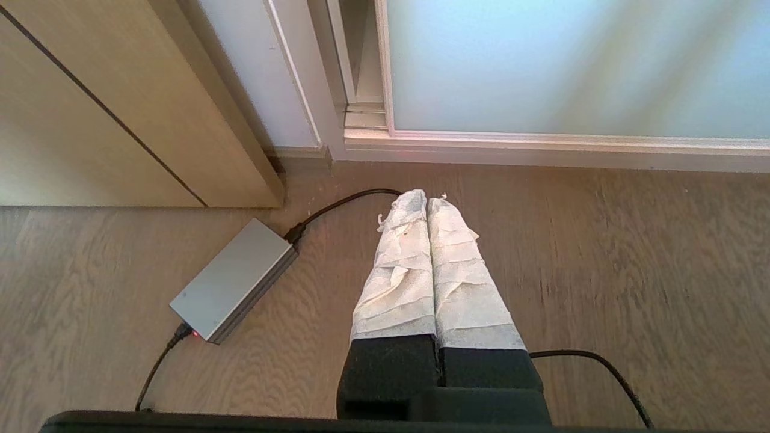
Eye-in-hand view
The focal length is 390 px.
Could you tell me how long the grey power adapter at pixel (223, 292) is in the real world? Roughly 20.6 cm
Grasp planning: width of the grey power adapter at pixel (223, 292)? Roughly 10.7 cm
